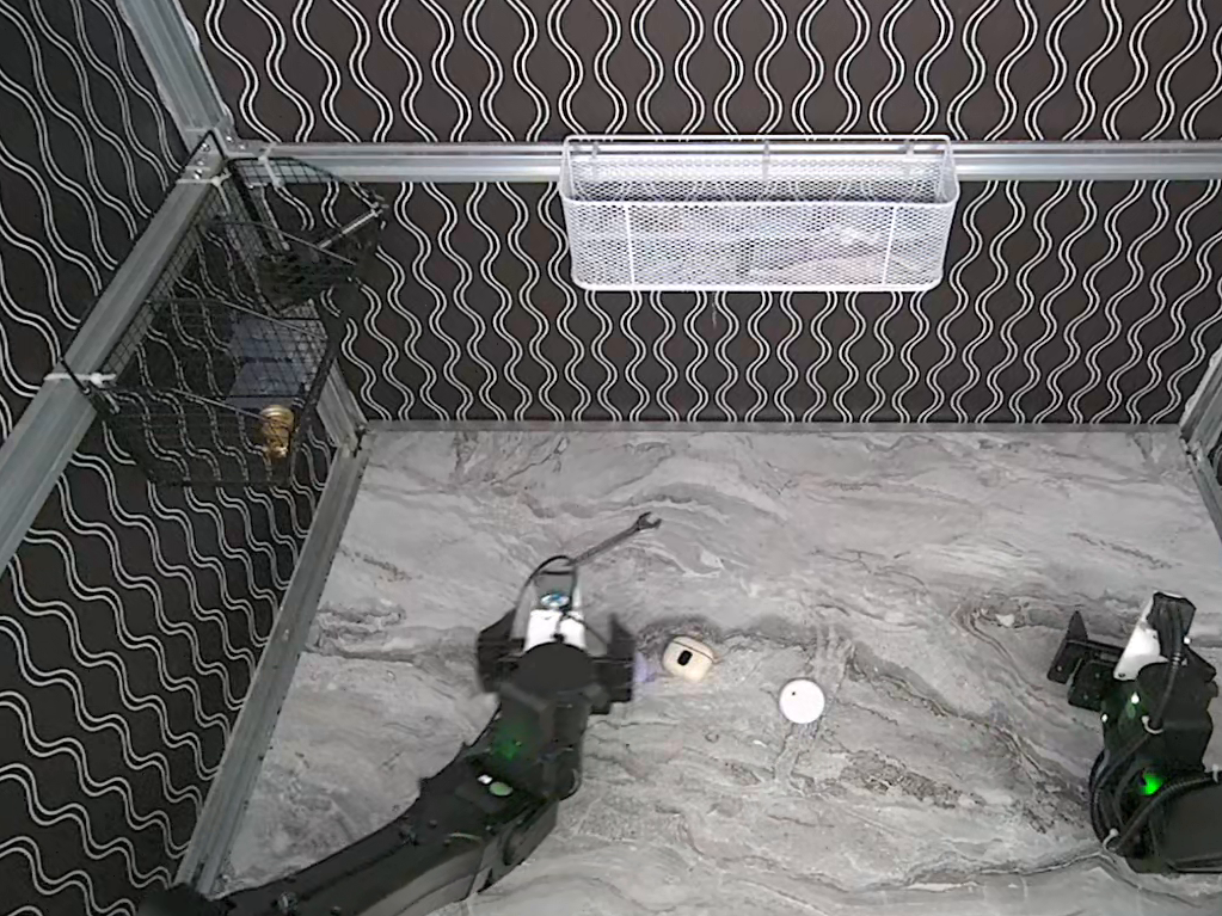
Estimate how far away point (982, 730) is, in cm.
95.3
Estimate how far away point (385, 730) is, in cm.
95.2
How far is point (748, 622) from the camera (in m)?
1.032
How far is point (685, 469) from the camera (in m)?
1.188
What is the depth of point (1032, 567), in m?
1.090
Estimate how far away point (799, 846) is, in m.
0.876
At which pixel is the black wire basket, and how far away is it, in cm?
(221, 370), 95.7 cm
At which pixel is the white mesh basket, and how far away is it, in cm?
(693, 210), 61.1 cm
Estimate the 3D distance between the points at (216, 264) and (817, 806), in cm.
86.2
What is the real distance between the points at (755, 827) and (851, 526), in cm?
40.4
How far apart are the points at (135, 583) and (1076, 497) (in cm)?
106.4
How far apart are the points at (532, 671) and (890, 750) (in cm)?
44.8
